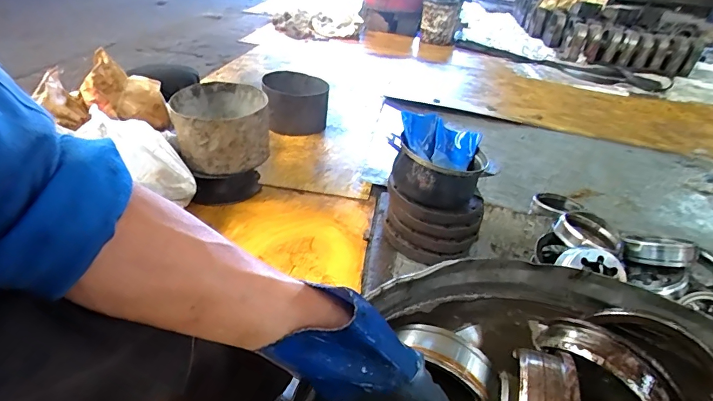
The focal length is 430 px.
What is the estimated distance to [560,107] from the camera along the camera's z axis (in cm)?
234.0

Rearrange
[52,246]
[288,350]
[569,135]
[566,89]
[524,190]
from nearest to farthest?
[52,246] < [288,350] < [524,190] < [569,135] < [566,89]

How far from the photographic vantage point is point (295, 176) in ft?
5.184

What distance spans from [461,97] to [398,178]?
4.818 ft

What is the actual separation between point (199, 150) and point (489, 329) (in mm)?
959

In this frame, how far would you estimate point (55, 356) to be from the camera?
0.336 metres

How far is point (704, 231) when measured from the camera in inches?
55.23

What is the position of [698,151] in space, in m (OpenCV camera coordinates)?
(1.465, -0.212, 1.837)

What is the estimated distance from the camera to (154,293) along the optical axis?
31.9cm

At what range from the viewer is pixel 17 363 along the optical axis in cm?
32.0

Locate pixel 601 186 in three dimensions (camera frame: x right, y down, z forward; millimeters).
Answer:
(926, -54, 1619)

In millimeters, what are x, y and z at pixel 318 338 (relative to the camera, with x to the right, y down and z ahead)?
(-30, 110, 345)

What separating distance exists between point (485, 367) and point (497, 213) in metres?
0.943

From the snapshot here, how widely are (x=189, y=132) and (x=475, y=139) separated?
2.587 ft

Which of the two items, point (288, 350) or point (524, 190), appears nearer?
point (288, 350)

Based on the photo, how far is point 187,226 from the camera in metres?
0.350

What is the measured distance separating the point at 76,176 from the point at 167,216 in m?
0.070

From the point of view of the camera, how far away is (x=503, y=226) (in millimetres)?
1306

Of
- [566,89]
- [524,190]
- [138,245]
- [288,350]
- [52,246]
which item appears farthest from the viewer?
[566,89]

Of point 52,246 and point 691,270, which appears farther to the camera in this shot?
point 691,270

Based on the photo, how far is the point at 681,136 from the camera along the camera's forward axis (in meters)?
2.089

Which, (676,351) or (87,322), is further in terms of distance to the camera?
(676,351)

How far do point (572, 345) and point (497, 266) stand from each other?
0.436ft
